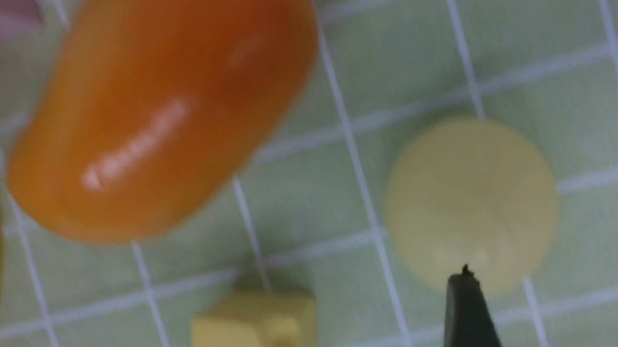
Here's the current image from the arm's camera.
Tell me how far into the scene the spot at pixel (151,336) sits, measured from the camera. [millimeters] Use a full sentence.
The spot at pixel (151,336) lies at roughly 226 mm from the camera.
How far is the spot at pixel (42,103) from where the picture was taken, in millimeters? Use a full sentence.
In this image, the depth of the spot at pixel (42,103) is roughly 174 mm.
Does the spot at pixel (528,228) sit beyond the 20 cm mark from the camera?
no
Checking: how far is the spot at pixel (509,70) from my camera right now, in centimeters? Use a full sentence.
In this image, the depth of the spot at pixel (509,70) is roughly 18.5 cm.
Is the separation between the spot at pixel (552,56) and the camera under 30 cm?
yes
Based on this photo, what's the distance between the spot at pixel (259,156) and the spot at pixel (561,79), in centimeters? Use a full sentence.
Going straight from the spot at pixel (259,156) to the spot at pixel (561,79) covers 11.4 cm.
